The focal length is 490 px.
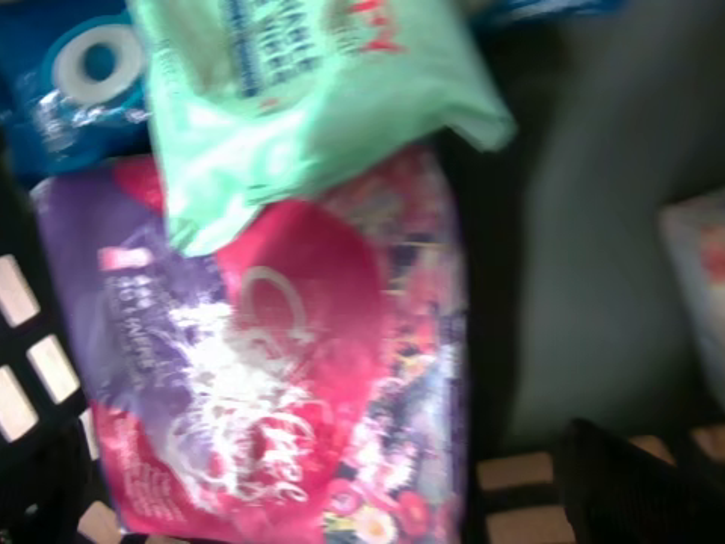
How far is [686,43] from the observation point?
0.149m

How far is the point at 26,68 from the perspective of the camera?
0.458 feet

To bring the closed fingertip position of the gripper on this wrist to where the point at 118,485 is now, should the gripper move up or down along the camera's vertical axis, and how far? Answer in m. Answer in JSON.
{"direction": "down", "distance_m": 0.038}

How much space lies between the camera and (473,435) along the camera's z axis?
0.194 m

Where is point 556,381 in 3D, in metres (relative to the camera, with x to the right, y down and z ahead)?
(0.070, 0.040, 0.185)

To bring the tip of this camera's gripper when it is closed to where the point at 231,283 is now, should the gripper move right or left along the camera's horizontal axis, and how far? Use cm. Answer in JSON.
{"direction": "left", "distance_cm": 2.4}

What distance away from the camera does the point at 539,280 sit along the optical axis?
0.174m

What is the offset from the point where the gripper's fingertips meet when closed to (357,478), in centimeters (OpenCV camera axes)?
(0.8, 2.6, 4.9)

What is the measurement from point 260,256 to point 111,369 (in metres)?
0.064

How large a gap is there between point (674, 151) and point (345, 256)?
0.111m

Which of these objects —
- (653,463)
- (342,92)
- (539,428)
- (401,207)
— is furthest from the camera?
(539,428)

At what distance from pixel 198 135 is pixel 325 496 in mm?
108

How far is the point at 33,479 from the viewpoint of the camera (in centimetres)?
7.5

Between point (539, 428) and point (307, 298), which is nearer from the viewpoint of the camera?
point (307, 298)

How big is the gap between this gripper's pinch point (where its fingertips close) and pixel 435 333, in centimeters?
5.0

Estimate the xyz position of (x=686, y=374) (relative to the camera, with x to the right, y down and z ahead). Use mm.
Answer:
(111, 35, 179)

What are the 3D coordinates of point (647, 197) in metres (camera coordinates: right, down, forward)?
(0.090, -0.024, 0.163)

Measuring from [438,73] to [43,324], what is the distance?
17.1cm

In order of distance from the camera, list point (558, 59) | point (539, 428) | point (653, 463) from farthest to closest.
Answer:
point (539, 428) > point (558, 59) > point (653, 463)

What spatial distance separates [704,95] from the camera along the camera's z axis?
15.3 centimetres

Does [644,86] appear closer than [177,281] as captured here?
No

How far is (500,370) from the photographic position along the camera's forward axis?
0.611ft

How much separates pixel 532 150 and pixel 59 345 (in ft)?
0.618

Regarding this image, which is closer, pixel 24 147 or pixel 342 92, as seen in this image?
pixel 342 92

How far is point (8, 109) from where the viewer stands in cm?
14.7

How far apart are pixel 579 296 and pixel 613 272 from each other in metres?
0.013

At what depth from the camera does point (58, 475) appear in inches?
3.24
